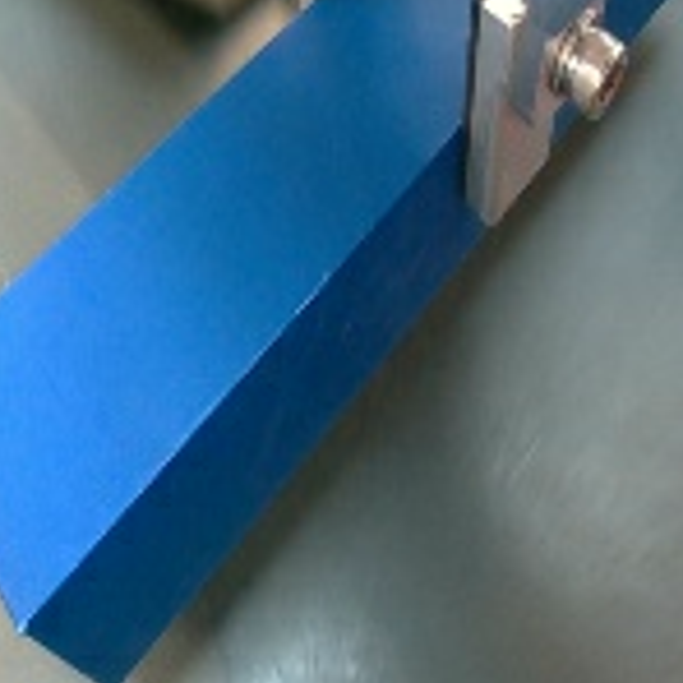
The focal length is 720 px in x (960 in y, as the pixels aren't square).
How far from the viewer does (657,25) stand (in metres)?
0.213

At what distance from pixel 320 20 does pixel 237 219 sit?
0.036m

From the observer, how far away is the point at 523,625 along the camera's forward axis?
154 mm

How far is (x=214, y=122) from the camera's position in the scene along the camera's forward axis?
119mm

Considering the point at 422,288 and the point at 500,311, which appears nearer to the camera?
the point at 422,288

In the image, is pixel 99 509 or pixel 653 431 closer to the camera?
pixel 99 509

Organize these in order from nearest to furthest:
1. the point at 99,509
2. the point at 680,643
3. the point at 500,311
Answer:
the point at 99,509, the point at 680,643, the point at 500,311

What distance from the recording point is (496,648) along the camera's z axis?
0.502 ft

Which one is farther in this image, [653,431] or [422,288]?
[653,431]

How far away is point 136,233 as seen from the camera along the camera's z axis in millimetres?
110

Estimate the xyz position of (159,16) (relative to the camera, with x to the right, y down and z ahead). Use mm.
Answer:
(-57, -77, 222)

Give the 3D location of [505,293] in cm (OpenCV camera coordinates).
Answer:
(4.2, -0.9, 18.2)

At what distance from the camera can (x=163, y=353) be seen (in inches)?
4.07

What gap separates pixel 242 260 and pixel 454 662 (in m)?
0.083

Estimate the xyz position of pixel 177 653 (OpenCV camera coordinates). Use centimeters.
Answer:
(-3.4, 4.8, 15.6)

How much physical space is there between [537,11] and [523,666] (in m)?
0.101

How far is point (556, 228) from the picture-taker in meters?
0.189

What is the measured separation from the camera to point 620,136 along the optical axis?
0.199 meters

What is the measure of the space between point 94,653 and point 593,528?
0.105 meters

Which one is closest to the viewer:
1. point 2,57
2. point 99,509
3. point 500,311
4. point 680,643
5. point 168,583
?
point 99,509

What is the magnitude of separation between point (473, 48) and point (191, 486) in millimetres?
64

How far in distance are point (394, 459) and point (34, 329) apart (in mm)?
87

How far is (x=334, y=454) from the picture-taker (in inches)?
6.67
